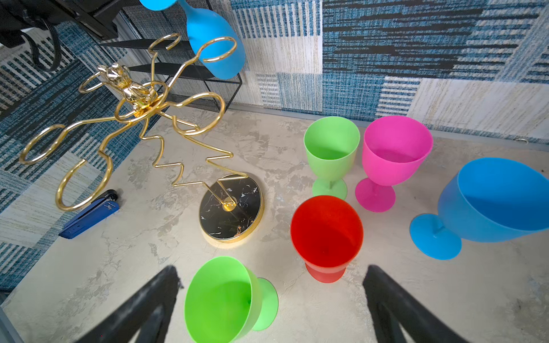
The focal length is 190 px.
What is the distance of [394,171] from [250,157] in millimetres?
352

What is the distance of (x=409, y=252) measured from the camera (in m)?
0.340

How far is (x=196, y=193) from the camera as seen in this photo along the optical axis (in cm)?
51.2

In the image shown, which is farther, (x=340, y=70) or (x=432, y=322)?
(x=340, y=70)

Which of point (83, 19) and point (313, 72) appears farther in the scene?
point (313, 72)

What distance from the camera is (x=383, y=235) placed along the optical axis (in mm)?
362

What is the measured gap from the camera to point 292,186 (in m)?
0.458

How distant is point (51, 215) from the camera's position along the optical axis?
57.8cm

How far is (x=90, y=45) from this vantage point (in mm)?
576

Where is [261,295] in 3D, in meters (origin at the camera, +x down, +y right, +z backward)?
(0.158, -0.014, -0.257)

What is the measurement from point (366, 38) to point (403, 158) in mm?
244

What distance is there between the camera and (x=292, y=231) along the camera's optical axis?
0.244 m

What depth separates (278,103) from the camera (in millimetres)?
620

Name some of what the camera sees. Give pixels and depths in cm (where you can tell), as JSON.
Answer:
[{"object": "rack", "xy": [142, 113], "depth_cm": 22.6}, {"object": "blue wine glass", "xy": [218, 47]}]

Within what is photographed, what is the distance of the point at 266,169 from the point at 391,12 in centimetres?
38.2

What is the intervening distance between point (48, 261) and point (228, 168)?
523 mm

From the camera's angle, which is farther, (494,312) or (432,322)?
(494,312)

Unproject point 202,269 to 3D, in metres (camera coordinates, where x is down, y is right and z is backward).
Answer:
(0.118, -0.087, -0.242)
